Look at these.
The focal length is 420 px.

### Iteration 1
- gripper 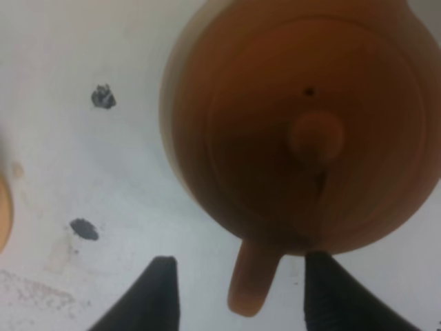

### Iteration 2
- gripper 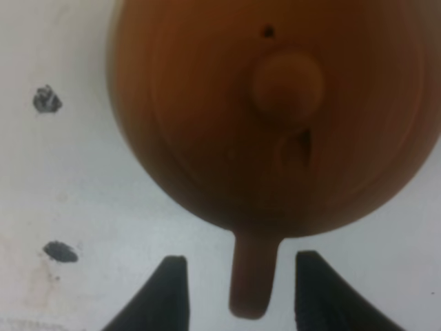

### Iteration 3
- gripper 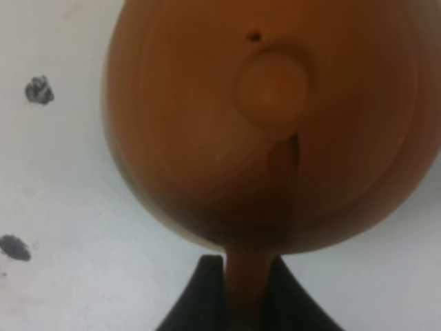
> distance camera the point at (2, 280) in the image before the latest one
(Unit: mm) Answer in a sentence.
The z-distance from the camera to the point at (2, 280) in the image before the latest one is 177 mm.
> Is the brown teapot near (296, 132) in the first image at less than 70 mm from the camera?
No
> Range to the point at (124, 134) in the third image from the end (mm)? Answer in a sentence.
The camera is separated from the point at (124, 134) in the third image from the end by 184 mm.
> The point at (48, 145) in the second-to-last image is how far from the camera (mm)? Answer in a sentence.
The point at (48, 145) in the second-to-last image lies at roughly 162 mm from the camera.
